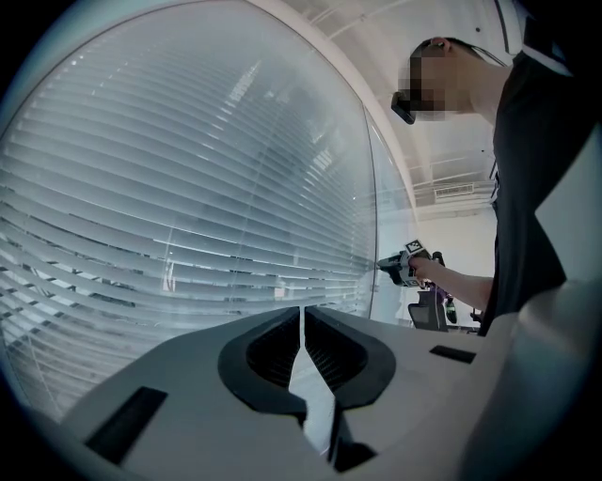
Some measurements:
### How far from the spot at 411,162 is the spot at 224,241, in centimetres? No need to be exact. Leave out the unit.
341

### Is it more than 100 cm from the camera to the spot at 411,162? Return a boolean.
true

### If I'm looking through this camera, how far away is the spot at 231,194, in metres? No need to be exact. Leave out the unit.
0.20

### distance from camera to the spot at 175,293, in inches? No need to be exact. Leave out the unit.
6

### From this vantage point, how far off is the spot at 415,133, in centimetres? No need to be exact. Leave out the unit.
158

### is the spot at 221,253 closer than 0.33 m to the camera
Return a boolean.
true

